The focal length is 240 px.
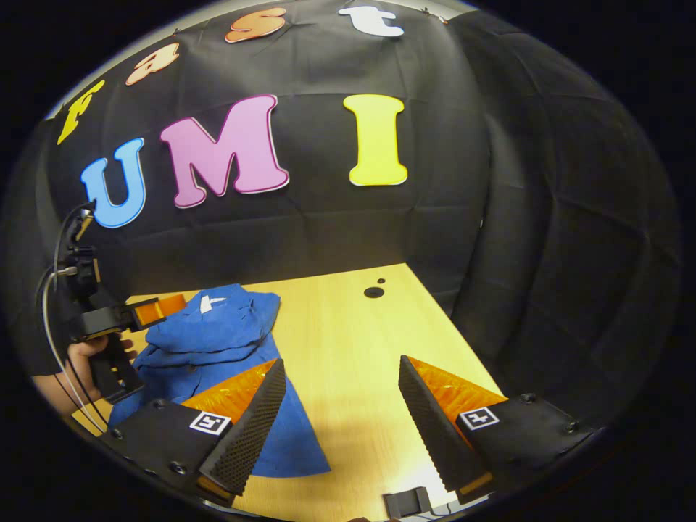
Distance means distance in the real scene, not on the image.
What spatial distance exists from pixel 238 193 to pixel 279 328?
416 millimetres

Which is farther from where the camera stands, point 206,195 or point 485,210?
point 485,210

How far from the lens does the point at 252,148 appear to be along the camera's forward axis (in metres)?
0.500

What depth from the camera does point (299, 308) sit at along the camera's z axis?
22.79 inches

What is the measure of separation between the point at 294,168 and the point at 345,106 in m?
0.247

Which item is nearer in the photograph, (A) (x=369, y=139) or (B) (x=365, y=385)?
(B) (x=365, y=385)

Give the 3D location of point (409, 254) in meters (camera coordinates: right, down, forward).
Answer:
(0.207, -0.027, 0.761)

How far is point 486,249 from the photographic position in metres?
0.735

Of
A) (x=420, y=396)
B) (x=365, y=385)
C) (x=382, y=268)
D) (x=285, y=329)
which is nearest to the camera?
(x=420, y=396)

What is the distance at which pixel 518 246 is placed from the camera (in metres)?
0.627

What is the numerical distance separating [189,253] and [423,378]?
29.56 inches

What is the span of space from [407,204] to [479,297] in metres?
0.495

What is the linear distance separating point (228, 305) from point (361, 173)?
564mm

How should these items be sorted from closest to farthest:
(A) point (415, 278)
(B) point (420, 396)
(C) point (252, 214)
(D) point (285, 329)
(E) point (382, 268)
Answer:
(B) point (420, 396), (D) point (285, 329), (C) point (252, 214), (A) point (415, 278), (E) point (382, 268)

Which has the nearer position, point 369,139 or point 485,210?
point 369,139

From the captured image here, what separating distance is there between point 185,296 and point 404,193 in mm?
815

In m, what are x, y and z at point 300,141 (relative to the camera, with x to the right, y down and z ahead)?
(-0.120, -0.355, 0.522)

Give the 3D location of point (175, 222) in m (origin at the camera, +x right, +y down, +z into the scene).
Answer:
(-0.523, -0.137, 0.550)

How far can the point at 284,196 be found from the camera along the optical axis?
0.588 meters

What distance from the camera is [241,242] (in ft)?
2.071

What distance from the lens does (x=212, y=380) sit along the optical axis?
33.2 cm

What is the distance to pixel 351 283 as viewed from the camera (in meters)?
0.677

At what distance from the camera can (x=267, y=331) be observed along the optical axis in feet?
1.544
